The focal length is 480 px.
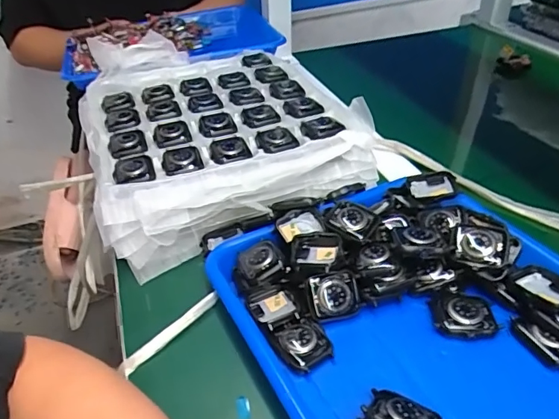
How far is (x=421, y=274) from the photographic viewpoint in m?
0.395

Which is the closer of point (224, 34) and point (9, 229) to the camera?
point (224, 34)

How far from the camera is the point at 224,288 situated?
38.4 centimetres

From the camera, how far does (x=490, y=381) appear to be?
34.4cm

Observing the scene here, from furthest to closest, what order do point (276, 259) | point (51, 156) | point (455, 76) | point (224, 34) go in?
point (51, 156) → point (455, 76) → point (224, 34) → point (276, 259)

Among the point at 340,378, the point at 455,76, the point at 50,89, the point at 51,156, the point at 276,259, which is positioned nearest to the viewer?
the point at 340,378

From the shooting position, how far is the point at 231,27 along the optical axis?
871 mm

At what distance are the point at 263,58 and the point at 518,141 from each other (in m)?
1.191

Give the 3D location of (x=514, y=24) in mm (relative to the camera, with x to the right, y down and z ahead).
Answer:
(419, -330, 890)

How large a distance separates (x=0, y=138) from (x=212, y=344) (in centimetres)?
131.6

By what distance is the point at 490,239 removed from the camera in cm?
38.4

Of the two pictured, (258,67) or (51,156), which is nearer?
(258,67)

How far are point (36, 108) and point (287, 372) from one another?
1.281m

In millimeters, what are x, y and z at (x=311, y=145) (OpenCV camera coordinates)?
(30, -62, 469)

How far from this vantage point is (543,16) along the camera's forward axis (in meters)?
0.836

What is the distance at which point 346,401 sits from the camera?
329 millimetres

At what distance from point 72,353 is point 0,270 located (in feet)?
4.744

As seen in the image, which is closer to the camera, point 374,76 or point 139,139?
point 139,139

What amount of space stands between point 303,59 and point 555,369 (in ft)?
2.328

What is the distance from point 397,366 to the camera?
354 mm

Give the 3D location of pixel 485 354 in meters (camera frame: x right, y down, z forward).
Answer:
(0.146, 0.104, 0.355)

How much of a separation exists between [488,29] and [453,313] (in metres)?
0.735

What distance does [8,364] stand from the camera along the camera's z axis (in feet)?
0.941
